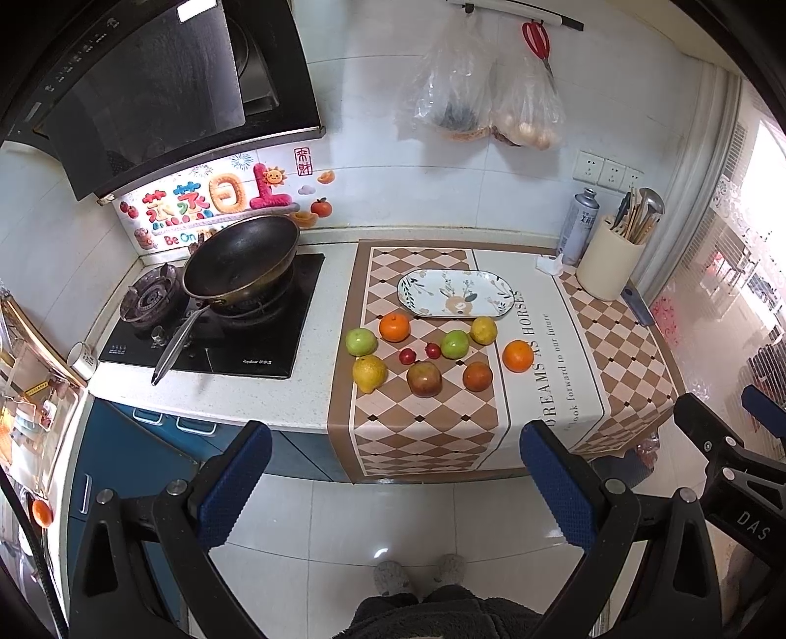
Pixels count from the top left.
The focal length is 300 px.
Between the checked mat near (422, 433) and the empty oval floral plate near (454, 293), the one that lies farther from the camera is the empty oval floral plate.
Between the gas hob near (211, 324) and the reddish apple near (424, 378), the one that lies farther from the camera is the gas hob.
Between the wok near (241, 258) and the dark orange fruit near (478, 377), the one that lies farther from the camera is the wok.
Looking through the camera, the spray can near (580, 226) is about 695 millimeters away.
